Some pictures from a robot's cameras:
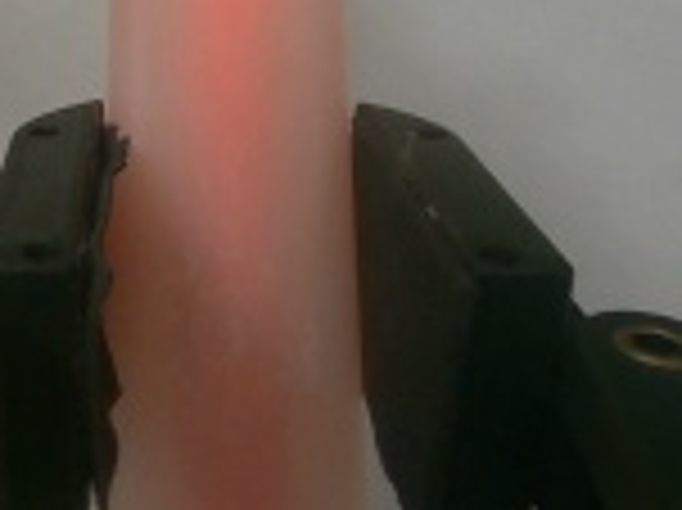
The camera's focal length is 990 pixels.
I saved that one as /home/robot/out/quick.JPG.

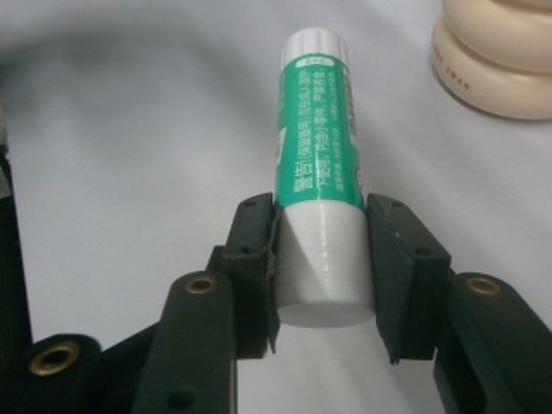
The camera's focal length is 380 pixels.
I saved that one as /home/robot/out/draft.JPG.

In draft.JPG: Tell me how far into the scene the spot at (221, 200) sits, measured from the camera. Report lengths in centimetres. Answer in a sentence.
The camera's distance to the spot at (221, 200) comes out to 21.9 cm.
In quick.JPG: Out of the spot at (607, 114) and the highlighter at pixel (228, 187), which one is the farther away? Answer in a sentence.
Comparing how far the spot at (607, 114) and the highlighter at pixel (228, 187) are from the camera, the farther is the spot at (607, 114).
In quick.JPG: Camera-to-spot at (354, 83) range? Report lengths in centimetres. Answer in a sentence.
Looking through the camera, the spot at (354, 83) is about 20.7 cm away.
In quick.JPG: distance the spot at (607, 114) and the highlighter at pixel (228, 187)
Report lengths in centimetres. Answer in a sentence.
In the real scene, the spot at (607, 114) and the highlighter at pixel (228, 187) are separated by 13.9 cm, point to point.
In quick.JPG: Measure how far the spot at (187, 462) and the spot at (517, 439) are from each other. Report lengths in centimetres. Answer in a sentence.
A straight line from the spot at (187, 462) to the spot at (517, 439) would be 2.6 cm long.
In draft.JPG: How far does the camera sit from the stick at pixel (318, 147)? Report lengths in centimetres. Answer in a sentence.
From where the picture was taken, the stick at pixel (318, 147) is about 8.8 cm away.
